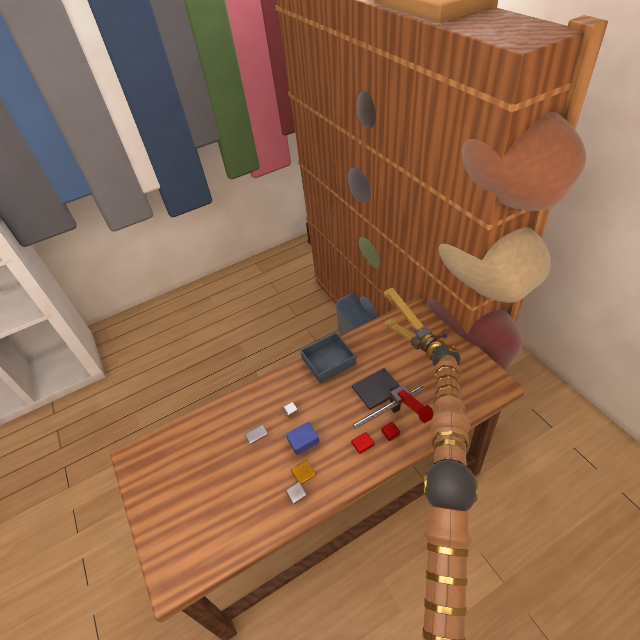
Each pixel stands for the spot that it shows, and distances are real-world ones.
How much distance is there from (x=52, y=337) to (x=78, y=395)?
1.555 ft

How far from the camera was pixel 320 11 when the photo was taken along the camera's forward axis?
6.292ft

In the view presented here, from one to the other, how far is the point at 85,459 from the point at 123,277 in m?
1.28

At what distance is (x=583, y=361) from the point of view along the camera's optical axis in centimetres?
253.4

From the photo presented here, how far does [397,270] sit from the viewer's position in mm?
2294

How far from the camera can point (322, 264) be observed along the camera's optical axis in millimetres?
3212

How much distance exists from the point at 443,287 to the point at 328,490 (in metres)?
0.95

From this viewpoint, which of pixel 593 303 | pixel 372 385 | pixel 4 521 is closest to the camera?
pixel 372 385

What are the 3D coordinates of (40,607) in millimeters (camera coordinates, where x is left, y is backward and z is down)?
(1295, -2179, 1332)

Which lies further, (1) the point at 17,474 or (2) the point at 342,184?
(1) the point at 17,474

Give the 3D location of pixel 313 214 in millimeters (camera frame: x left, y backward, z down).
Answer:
(41, -2959, -664)

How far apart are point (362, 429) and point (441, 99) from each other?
1176 millimetres

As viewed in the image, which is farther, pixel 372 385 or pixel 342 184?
pixel 342 184

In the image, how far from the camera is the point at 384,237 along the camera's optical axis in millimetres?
2266

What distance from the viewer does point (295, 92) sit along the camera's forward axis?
244.0 centimetres

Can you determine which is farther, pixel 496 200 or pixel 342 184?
pixel 342 184

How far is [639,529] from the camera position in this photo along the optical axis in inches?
84.87

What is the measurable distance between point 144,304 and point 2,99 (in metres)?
1.69

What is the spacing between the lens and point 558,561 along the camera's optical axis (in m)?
2.10

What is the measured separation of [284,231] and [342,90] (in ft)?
6.04

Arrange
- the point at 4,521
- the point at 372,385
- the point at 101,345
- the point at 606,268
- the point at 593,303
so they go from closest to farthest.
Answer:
the point at 372,385, the point at 606,268, the point at 593,303, the point at 4,521, the point at 101,345

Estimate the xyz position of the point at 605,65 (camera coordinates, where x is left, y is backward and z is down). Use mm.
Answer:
(-1081, -1781, -964)

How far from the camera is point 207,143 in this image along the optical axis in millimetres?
2655
